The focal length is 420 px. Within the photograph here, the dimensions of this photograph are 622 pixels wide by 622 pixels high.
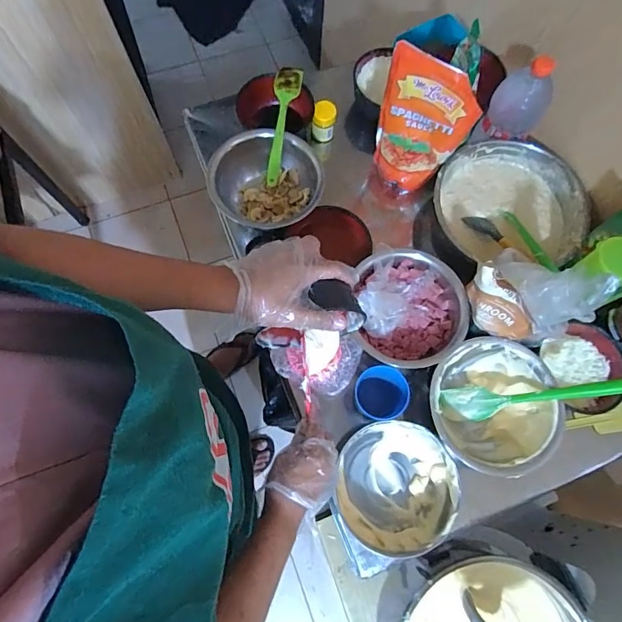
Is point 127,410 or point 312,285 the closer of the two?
point 127,410

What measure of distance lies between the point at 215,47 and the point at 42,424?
6.688ft

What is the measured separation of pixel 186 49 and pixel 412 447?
192.7 cm

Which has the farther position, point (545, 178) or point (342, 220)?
point (545, 178)

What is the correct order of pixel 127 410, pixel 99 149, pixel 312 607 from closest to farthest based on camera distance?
pixel 127 410 < pixel 312 607 < pixel 99 149

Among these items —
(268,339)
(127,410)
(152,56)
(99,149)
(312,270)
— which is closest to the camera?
(127,410)

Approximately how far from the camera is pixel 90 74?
3.745 feet

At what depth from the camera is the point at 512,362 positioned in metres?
0.664

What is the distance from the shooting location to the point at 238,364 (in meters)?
1.387

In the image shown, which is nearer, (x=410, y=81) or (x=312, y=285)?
(x=312, y=285)

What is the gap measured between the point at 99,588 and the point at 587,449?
29.51 inches

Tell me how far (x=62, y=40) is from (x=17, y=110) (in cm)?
23.8

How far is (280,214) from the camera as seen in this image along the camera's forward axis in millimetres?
768

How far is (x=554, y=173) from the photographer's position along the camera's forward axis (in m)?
0.776

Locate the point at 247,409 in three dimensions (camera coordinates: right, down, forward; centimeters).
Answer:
(-20.4, 31.5, 135.6)

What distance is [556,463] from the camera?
684mm

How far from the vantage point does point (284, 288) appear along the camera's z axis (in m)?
0.455

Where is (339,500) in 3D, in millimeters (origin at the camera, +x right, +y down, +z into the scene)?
(42, 280, 626)

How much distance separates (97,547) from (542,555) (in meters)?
0.933

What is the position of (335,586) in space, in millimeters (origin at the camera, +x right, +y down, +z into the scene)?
(67, 769, 1179)

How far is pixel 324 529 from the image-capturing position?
1.223m

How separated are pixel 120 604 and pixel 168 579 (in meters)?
0.036

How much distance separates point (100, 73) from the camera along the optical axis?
115.0cm
